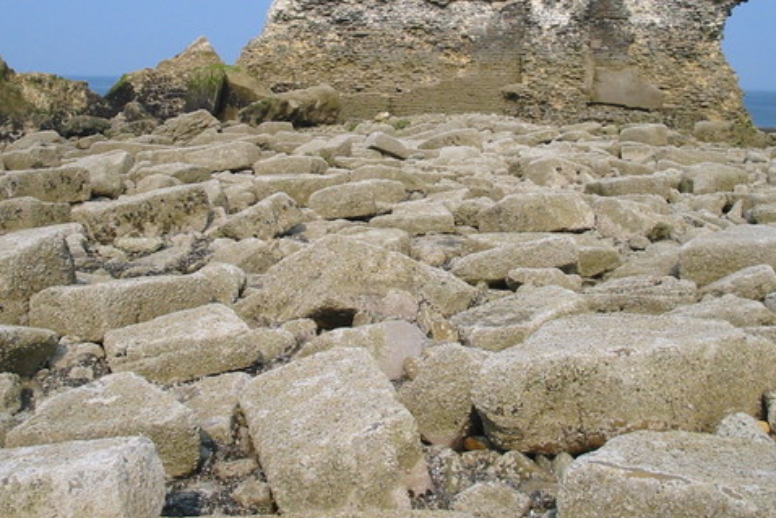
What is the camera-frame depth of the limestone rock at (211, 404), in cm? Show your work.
Edge pixels: (171, 390), (242, 390)
Physical size across the view ≈ 22.0 cm
Size in the image = 242 − 171 = 71 px
Focal length ≈ 1000 px
Depth = focal length × physical size / size in the image = 1000 × 22.0 / 71 = 309.9 cm
